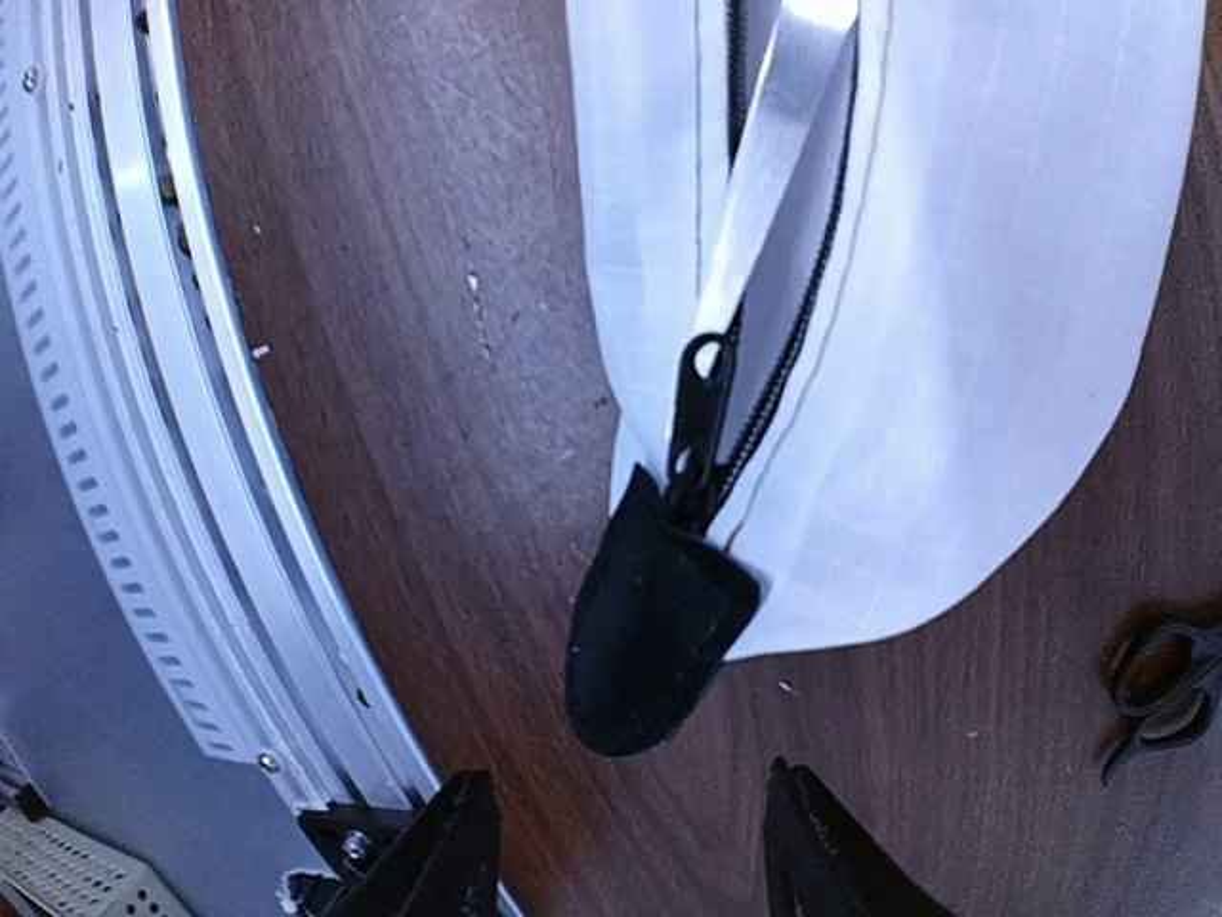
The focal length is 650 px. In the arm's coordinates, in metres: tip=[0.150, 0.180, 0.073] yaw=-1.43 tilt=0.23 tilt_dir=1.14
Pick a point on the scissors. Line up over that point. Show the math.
Scissors: pixel (1165, 688)
Going straight down, the gripper lands at: (681, 601)
Gap right in the image ≈ 0.142 m
Gap up in the image ≈ -0.025 m
Image right, in the arm's axes = (cos(yaw), sin(yaw)) = (cos(-1.43), sin(-1.43)) = (0.140, -0.990)
Image up, in the arm's axes = (-sin(yaw), cos(yaw)) = (0.990, 0.140)
Move = gap right × image right + gap up × image up = 0.142 × (0.140, -0.990) + (-0.025) × (0.990, 0.140) = (-0.005, -0.144) m
Target = tip + move = (0.150, 0.180) + (-0.005, -0.144) = (0.145, 0.036) m
Distance to move = √((-0.005)² + (-0.144)²) = 0.144 m
Lined up before the move (within 0.02 m)? 0.144 ≥ 0.02, so no
